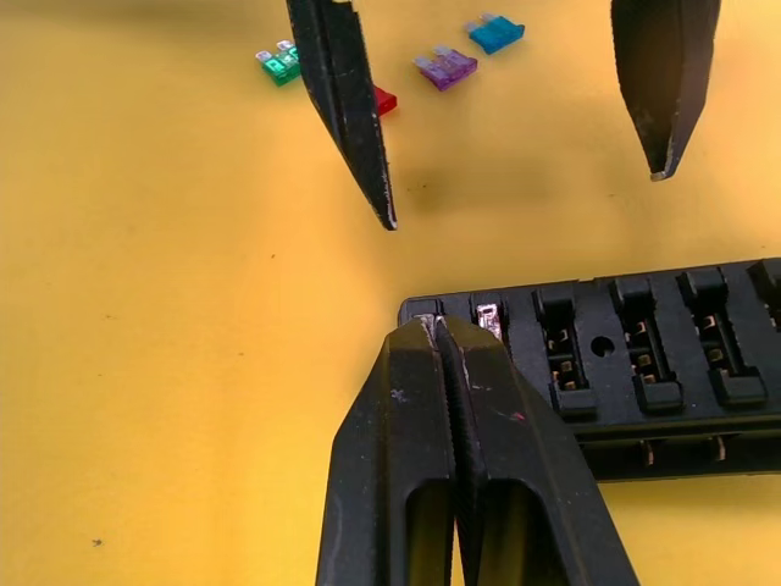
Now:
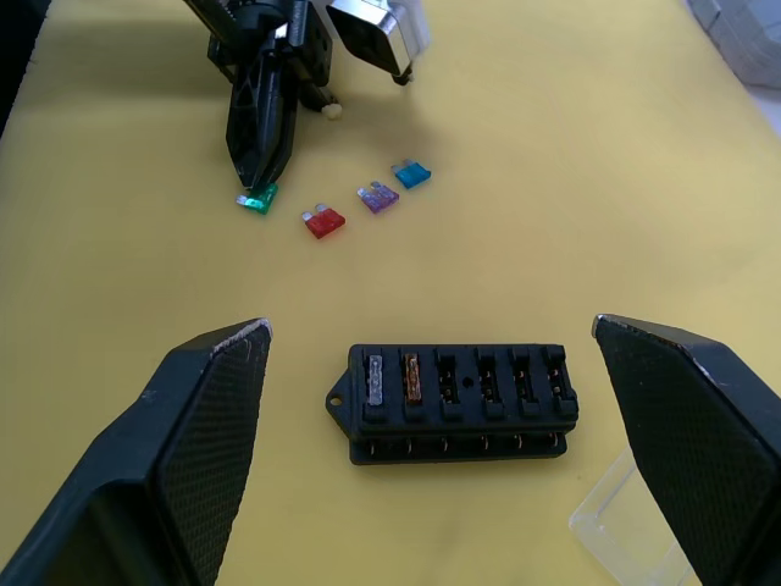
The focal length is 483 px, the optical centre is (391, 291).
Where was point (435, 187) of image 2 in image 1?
[530, 48]
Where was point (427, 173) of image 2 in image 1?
[518, 29]
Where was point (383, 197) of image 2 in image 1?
[454, 65]
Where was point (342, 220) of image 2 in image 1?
[392, 100]
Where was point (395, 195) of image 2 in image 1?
[472, 62]
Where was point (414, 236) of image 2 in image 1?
[501, 119]
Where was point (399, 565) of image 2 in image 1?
out of view
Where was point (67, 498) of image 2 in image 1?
on the gripper
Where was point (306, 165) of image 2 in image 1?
hidden
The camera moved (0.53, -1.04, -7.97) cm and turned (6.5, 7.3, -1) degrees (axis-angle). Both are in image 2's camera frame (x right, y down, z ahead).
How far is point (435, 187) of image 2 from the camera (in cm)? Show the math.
Match in image 1: (530, 48)
Lens distortion: small
With the camera's turn undone = (530, 48) rotated by (-6.5, -7.3, 1) degrees = (464, 120)
Disparity in y = 120 − 187 = -67 px
Pixels from centre = 120 − 291 = -171 px
Depth = (focal length × move down − pixels from centre × move ahead) ÷ disparity = (483 × (-1.04) − (-171) × (-7.97)) ÷ (-67) = (-502.32 − 1362.87) ÷ (-67) = -1865.19 ÷ (-67) = 27.8 cm
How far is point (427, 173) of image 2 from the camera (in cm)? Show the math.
Match in image 1: (518, 29)
Lens distortion: small
With the camera's turn undone = (518, 29) rotated by (-6.5, -7.3, 1) degrees = (453, 103)
Disparity in y = 103 − 173 = -70 px
Pixels from centre = 103 − 291 = -188 px
Depth = (focal length × move down − pixels from centre × move ahead) ÷ disparity = (483 × (-1.04) − (-188) × (-7.97)) ÷ (-70) = (-502.32 − 1498.36) ÷ (-70) = -2000.68 ÷ (-70) = 28.6 cm
